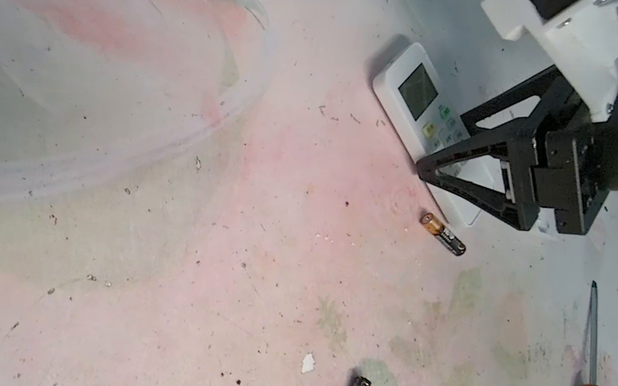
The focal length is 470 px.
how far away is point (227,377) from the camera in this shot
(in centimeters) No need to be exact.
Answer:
26
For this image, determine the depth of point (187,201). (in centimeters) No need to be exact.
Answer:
26
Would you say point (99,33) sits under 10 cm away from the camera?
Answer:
No
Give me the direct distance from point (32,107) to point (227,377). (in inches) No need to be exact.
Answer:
7
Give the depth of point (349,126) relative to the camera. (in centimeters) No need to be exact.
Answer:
36
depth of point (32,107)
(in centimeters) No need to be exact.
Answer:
22
